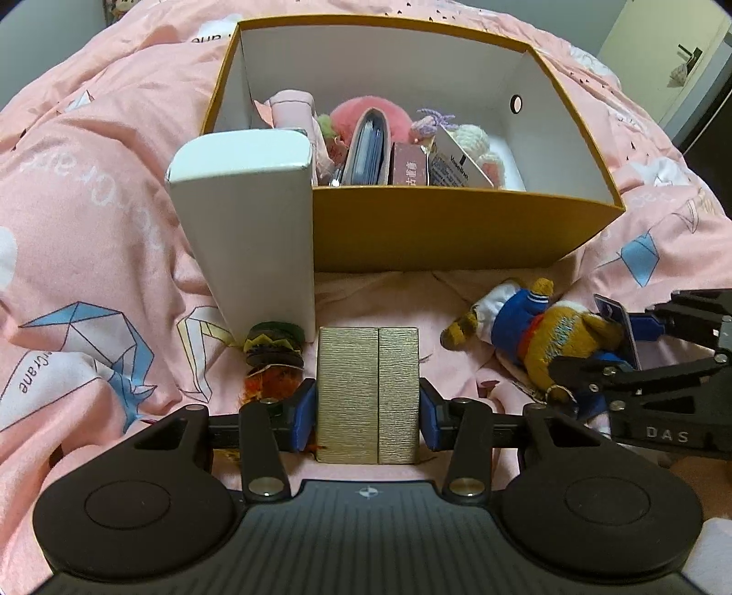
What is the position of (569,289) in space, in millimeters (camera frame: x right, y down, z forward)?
(178, -15, 264)

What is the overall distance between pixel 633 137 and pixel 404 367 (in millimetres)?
724

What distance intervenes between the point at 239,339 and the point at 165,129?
17.7 cm

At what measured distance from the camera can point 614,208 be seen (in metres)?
0.195

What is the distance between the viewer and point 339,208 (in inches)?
7.05

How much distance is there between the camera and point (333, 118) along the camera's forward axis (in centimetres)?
26.3

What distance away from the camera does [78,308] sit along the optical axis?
0.134 metres

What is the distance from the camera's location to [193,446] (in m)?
0.071

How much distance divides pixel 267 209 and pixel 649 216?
0.315 metres

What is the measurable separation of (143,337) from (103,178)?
0.104 meters

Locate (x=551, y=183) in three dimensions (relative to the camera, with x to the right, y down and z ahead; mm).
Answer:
(178, -118, 282)

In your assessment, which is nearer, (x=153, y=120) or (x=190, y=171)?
(x=190, y=171)

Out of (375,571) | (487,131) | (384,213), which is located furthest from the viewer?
(487,131)

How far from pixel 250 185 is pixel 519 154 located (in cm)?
31.8

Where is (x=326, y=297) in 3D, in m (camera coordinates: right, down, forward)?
(-0.031, -0.007, 0.255)

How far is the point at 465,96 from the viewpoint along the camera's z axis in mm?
331

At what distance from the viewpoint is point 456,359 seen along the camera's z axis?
0.246 meters

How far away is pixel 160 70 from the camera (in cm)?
26.7

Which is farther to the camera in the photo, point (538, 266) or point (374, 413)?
point (538, 266)

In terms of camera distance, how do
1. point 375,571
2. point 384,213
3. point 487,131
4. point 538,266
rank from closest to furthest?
1. point 375,571
2. point 384,213
3. point 538,266
4. point 487,131

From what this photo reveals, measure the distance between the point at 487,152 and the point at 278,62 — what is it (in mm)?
221

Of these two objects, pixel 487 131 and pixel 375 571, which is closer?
pixel 375 571

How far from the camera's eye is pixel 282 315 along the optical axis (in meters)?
0.209
